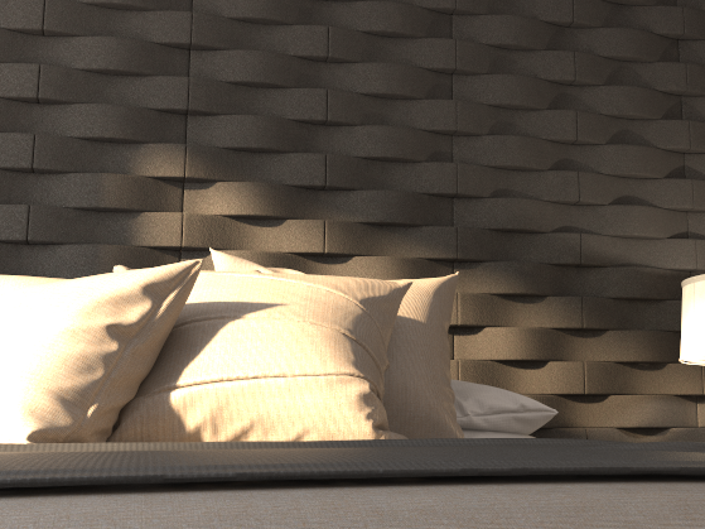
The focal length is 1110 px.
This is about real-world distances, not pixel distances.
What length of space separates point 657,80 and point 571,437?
1.21 meters

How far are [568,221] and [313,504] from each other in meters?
2.45

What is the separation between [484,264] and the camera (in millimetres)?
3349

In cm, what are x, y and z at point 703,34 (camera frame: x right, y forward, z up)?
(118, 362, 78)

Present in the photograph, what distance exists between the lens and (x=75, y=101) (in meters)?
3.19

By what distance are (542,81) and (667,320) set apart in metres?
0.86

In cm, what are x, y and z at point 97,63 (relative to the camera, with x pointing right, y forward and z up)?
(-71, 321, 57)

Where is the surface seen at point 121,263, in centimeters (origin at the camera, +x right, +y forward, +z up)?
(-62, 313, 1)

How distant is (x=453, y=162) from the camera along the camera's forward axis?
341 cm

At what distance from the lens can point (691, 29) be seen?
360 centimetres

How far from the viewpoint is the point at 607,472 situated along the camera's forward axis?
4.23ft

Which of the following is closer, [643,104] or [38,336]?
[38,336]

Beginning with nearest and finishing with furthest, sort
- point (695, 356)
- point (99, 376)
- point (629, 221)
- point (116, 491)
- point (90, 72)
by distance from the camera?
point (116, 491) → point (99, 376) → point (695, 356) → point (90, 72) → point (629, 221)

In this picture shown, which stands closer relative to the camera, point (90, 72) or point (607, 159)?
point (90, 72)

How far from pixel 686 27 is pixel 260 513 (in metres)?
2.96

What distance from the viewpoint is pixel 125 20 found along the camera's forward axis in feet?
10.8

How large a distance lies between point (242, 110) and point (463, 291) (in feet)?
2.77

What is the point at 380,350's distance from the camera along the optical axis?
232 centimetres

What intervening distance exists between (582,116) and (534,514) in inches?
98.6

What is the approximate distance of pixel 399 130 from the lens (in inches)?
131

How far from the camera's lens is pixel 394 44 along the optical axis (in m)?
3.42

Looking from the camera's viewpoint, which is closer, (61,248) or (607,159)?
(61,248)

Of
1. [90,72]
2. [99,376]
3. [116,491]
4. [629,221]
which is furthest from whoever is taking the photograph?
[629,221]
